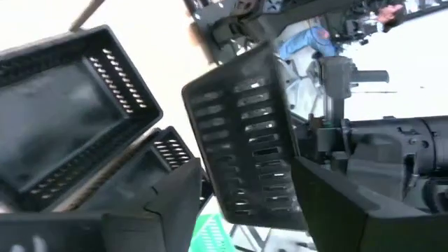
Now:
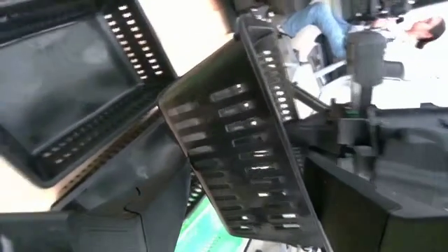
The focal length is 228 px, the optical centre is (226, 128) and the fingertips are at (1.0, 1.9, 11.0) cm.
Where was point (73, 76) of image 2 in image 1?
[62, 115]
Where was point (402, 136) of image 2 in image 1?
[369, 140]
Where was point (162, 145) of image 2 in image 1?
[149, 173]
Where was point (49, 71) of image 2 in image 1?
[39, 112]
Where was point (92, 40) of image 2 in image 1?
[79, 81]
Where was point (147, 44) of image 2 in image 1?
[131, 81]
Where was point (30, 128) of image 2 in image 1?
[19, 168]
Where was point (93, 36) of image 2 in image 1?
[80, 77]
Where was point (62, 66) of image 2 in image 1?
[51, 106]
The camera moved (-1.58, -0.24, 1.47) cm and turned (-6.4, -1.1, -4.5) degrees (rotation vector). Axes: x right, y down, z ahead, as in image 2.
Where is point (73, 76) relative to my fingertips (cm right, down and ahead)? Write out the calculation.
Match in image 1: (62, 115)
Lens distortion: small
Corrected for the turn = (62, 115) rotated by (6.4, 1.1, 4.5) degrees = (69, 77)
Parallax in x = 69 - 73 = -4 px, too small to triangulate
Depth ≈ 22.9 cm
Right of the camera ≈ -15.5 cm
Down from the camera ≈ -5.3 cm
Offset = (right, down, depth) - fingertips = (-15.5, -5.3, 22.9) - (1.0, 1.9, 11.0) = (-16.5, -7.2, 11.9) cm
Would closing now pinch that exact spot? no
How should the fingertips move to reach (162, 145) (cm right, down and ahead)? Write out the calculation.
Match in image 1: (149, 173)
Lens distortion: small
Corrected for the turn = (149, 173) rotated by (6.4, 1.1, 4.5) degrees = (153, 141)
Parallax in x = 153 - 162 = -9 px, too small to triangulate
Depth ≈ 31.6 cm
Right of the camera = (x - centre x) * depth / focal length = (162 - 226) * 31.6 / 228 = -8.9 cm
Down from the camera = (y - centre y) * depth / focal length = (145 - 128) * 31.6 / 228 = 2.4 cm
Offset = (right, down, depth) - fingertips = (-8.9, 2.4, 31.6) - (1.0, 1.9, 11.0) = (-9.9, 0.5, 20.6) cm
Would closing now pinch that exact spot? no
